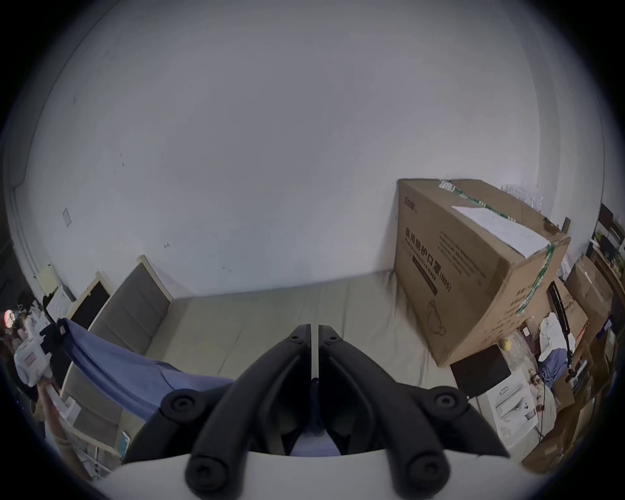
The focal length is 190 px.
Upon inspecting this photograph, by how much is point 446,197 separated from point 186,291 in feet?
4.975

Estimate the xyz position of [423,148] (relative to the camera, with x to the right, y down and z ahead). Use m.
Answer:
(0.477, -0.439, 0.626)

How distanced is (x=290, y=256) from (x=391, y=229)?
516mm

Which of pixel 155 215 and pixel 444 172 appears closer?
pixel 444 172

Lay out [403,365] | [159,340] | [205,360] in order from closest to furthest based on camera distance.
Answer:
[403,365] < [205,360] < [159,340]

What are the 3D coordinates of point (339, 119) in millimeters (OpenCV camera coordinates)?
(101, -493, 584)

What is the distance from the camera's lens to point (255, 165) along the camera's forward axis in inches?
26.78

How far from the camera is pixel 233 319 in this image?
34.12 inches

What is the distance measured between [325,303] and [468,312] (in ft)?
2.065

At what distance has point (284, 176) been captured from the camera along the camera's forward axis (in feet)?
2.331

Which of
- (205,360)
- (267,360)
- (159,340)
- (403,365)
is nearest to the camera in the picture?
(267,360)

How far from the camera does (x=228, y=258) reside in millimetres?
924

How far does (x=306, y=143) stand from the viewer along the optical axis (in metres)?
0.638

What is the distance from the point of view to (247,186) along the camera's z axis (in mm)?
728

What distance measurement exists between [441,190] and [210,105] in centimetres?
98.7

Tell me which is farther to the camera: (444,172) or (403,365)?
(444,172)

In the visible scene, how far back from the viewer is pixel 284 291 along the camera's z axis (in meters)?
0.989

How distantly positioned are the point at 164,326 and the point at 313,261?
1021 millimetres

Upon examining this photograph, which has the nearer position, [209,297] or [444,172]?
[444,172]

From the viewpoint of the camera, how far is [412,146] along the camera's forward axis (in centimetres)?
62.8

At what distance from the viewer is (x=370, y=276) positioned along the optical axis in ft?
3.194

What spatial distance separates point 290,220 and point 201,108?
64.6cm

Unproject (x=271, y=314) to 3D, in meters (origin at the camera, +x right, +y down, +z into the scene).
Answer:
(-0.199, 0.315, 0.866)
